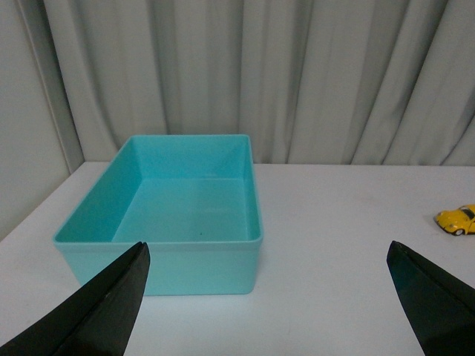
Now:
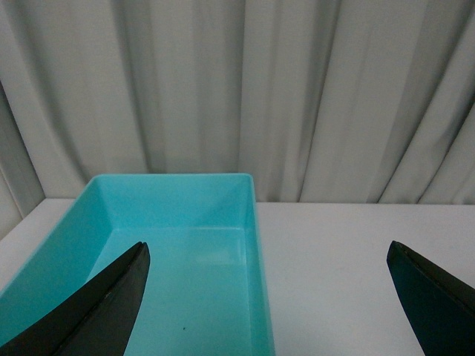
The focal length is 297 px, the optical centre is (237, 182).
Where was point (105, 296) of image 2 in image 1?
on the gripper
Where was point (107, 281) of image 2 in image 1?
on the gripper
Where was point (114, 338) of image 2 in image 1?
on the gripper
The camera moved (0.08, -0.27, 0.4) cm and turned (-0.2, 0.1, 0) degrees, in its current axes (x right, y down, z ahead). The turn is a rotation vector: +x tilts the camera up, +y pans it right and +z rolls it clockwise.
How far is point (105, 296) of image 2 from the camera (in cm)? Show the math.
In image 1: it moves with the camera, so can't triangulate
Estimated depth ~ 7.3 cm
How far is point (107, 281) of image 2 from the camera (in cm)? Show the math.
In image 1: it moves with the camera, so can't triangulate
Estimated depth ~ 7.7 cm
